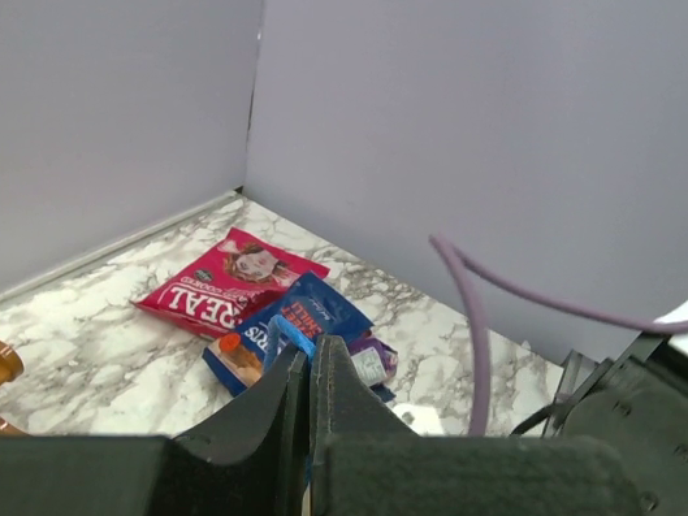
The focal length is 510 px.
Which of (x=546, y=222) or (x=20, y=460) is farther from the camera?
(x=546, y=222)

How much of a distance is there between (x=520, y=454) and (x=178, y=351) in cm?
71.7

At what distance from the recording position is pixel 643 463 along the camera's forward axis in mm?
204

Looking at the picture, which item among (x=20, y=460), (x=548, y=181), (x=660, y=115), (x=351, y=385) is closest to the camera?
(x=20, y=460)

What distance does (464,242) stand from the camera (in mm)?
906

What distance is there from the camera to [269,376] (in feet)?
0.354

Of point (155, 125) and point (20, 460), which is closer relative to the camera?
point (20, 460)

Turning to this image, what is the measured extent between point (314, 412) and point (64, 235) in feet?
2.625

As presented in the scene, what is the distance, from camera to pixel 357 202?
993 millimetres

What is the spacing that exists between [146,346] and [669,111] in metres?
0.767

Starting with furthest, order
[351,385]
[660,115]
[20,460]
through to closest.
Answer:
1. [660,115]
2. [351,385]
3. [20,460]

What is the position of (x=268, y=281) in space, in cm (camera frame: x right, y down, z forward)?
(-12.0, 3.8, 80.7)

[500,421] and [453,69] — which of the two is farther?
[453,69]

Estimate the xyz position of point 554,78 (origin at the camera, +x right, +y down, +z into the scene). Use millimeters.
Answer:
(298, -253, 733)

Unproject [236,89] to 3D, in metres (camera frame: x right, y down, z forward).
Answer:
(-0.202, -0.315, 0.965)

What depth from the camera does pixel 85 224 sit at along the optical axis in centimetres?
79.2

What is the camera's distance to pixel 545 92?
0.746 m

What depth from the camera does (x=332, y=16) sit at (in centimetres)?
87.1

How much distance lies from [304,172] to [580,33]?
53.3 centimetres

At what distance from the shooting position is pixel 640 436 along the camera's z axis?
0.689 ft

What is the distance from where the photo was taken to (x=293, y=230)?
1.013 metres

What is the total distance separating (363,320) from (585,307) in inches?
15.69

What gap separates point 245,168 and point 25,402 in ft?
2.158
